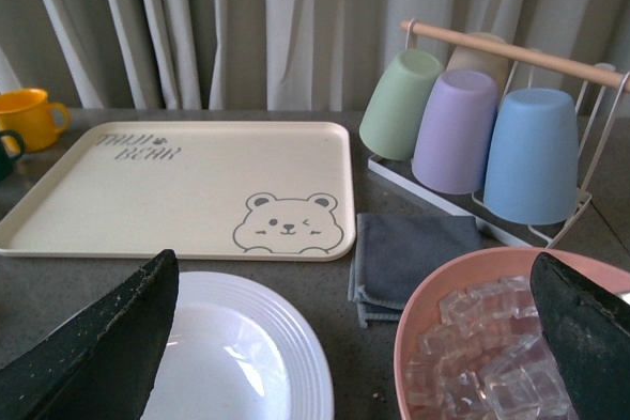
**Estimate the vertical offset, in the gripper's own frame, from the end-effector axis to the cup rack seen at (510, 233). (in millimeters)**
203 millimeters down.

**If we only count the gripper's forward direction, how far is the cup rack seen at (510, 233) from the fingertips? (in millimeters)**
264 millimeters.

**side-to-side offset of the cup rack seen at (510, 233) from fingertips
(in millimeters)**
184 millimeters to the right.

